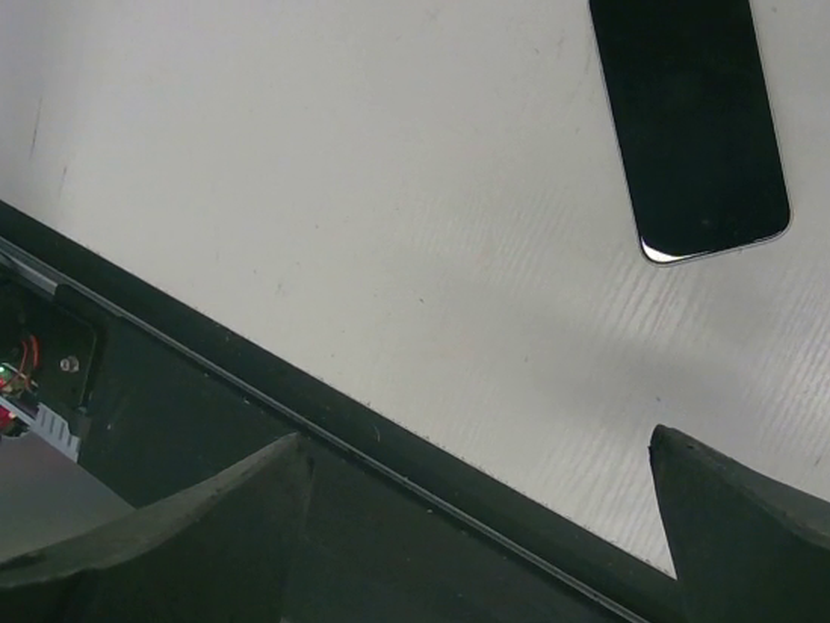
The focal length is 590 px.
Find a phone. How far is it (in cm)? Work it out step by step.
Pixel: (691, 121)
Edge pixels: (617, 134), (768, 103)
Apparent size = √((768 - 617)² + (134 - 103)²) = 154 px
Real size ≈ 6.9 cm
Distance from the camera = focal length × real size / apparent size = 590 × 6.9 / 154 = 26.4 cm
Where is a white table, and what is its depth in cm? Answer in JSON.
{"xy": [303, 197], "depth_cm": 37.1}
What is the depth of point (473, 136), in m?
0.33
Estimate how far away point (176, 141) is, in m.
0.41
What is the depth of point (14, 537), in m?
0.52
